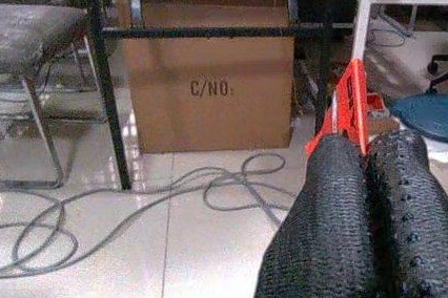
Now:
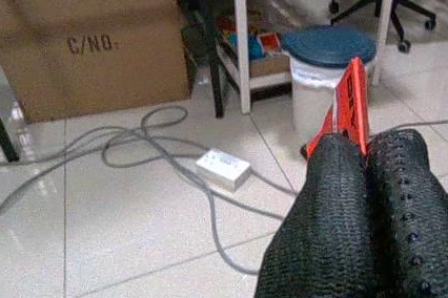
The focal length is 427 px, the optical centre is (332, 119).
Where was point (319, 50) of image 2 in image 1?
[429, 120]
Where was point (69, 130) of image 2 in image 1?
[177, 166]
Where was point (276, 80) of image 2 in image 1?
hidden
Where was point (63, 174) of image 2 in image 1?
[167, 209]
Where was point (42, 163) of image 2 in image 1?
[150, 195]
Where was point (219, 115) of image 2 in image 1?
hidden
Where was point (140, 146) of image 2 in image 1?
[239, 190]
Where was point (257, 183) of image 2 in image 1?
hidden
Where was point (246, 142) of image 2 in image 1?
hidden
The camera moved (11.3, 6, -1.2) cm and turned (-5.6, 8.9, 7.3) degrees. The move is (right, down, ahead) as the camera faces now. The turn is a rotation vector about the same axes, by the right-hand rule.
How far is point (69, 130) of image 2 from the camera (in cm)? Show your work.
Same point in image 1: (177, 166)
Lens distortion: small
With the camera's turn undone = (177, 166) rotated by (5.6, -8.9, -7.3) degrees = (104, 151)
Parallax in x = 104 - 69 = 35 px
Pixels from centre = 104 - 332 = -228 px
Depth = (focal length * move right - pixels from centre * move ahead) / parallax = (427 * 11.3 - (-228) * (-1.2)) / 35 = (4825.1 - 273.6) / 35 = 4551.5 / 35 = 130.0 cm
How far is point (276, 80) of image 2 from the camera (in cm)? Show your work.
Same point in image 1: hidden, so can't triangulate
Estimated depth: about 140.6 cm
